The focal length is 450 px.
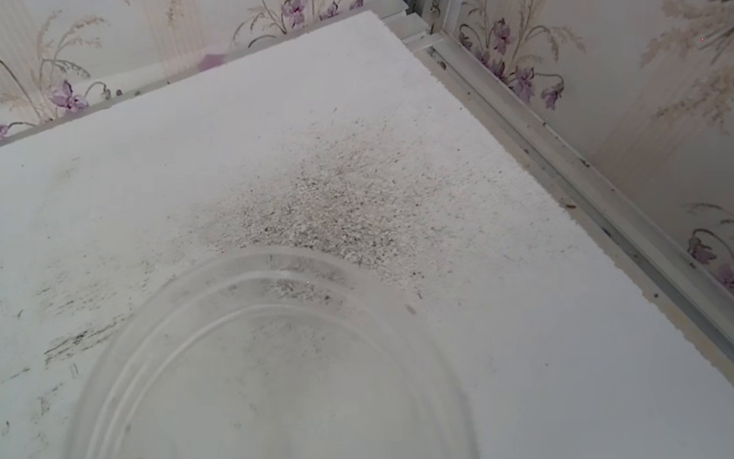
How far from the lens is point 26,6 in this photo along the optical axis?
264mm

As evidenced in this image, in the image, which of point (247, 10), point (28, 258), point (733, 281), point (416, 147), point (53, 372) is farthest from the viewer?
point (247, 10)

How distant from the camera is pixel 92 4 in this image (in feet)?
0.94

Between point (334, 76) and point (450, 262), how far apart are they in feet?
0.52

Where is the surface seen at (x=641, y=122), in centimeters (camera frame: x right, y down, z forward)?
(17.6, -6.6, 33.9)

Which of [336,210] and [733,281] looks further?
[733,281]

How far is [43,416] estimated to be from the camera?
18.6 cm

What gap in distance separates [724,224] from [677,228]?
27mm

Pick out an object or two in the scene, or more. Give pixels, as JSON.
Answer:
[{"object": "empty clear jar", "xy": [266, 385]}]

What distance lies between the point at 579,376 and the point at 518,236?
75mm

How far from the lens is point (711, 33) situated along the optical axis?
0.29 meters

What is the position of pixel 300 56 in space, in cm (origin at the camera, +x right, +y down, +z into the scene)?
(-5.4, -12.4, 34.2)

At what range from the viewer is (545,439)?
0.713 feet

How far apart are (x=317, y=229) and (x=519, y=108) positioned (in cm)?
22.0

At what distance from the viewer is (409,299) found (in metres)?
0.24

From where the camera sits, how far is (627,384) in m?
0.24

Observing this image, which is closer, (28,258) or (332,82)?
(28,258)

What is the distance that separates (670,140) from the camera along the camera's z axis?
32.8 centimetres
